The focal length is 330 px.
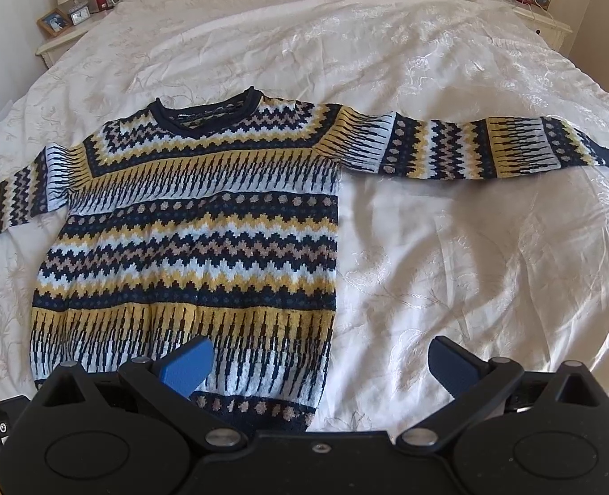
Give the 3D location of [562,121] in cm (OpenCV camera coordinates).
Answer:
(36.4, -18.8, 34.5)

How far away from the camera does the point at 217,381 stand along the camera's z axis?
0.927 ft

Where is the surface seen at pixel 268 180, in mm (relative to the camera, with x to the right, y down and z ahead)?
(-44, -82, 402)

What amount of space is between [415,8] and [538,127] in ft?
2.290

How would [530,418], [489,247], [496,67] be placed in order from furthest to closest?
[496,67], [489,247], [530,418]

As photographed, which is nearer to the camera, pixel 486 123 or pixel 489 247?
pixel 489 247

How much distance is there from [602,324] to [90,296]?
0.559 meters

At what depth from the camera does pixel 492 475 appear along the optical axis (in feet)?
0.127

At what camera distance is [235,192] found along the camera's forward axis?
0.390 m

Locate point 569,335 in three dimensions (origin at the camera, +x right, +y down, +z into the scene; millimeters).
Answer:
(257, 83, 239)

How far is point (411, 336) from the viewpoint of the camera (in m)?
0.304

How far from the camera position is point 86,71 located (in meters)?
0.652

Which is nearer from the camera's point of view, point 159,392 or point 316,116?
point 159,392

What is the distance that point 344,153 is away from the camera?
41.9 cm

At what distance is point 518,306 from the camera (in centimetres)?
27.7

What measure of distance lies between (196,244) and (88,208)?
20.3 centimetres

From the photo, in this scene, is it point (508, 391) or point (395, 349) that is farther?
point (395, 349)

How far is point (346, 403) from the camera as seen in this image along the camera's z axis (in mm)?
284

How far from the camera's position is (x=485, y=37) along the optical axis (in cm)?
67.5

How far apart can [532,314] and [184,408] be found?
32.2 cm

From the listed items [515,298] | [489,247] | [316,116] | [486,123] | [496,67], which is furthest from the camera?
[496,67]

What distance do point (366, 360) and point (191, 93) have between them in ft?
1.663

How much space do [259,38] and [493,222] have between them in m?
0.622
